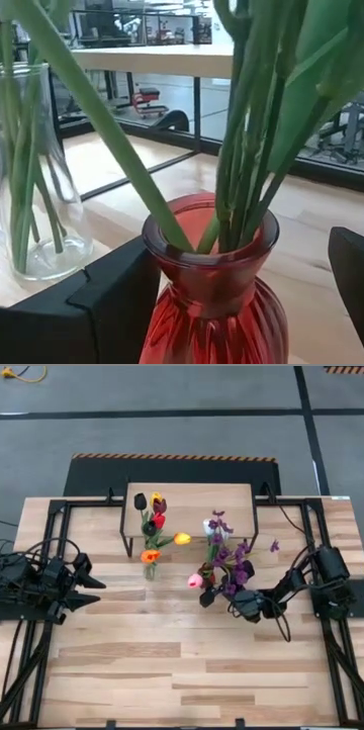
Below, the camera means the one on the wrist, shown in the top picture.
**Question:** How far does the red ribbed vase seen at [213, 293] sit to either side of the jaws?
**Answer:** left: 1.1 centimetres

